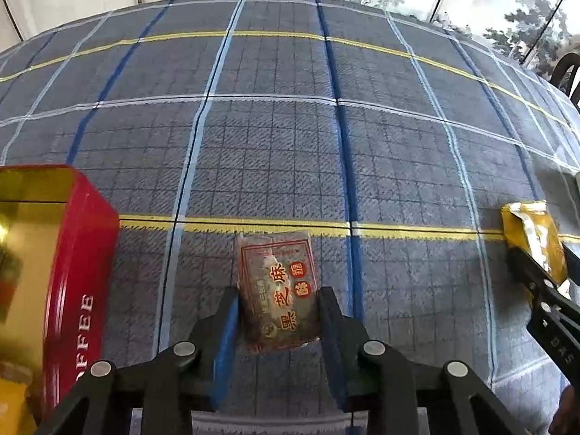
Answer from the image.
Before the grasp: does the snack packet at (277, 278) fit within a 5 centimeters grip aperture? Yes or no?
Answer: yes
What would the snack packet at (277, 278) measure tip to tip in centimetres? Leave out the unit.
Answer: 4.7
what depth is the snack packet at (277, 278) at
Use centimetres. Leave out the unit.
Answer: 11.0
